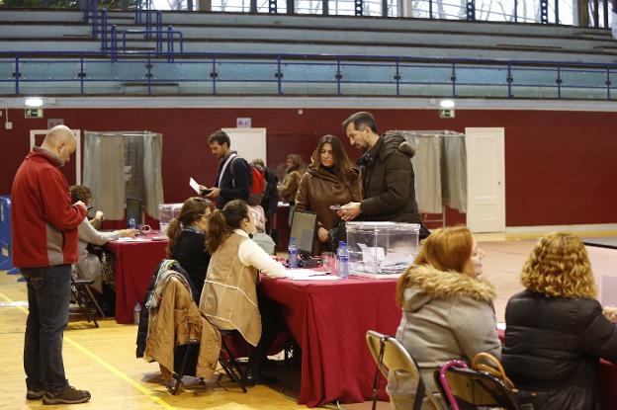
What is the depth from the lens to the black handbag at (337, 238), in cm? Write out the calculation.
Edge pixels: (343, 221), (333, 252)
Actual span across the view: about 21.5 cm
Span in pixels = sqrt((343 - 333)^2 + (252 - 221)^2) = 33 px
Focal length: about 970 px
Distance = focal length * actual span / span in pixels = 970 * 21.5 / 33 = 632.0 cm
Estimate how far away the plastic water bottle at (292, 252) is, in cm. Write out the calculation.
Edge pixels: (293, 236), (293, 268)
Actual span across the view: about 21.1 cm
Span in pixels = 268 - 236 = 32 px
Distance = focal length * actual span / span in pixels = 970 * 21.1 / 32 = 639.6 cm
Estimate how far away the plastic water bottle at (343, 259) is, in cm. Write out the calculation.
Edge pixels: (343, 241), (343, 278)
Actual span across the view: about 22.6 cm
Span in pixels = 278 - 241 = 37 px
Distance = focal length * actual span / span in pixels = 970 * 22.6 / 37 = 592.5 cm
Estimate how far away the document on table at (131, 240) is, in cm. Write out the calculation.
Edge pixels: (115, 240), (151, 240)
Actual span across the view: about 33.8 cm
Span in pixels = 151 - 115 = 36 px
Distance = focal length * actual span / span in pixels = 970 * 33.8 / 36 = 910.7 cm
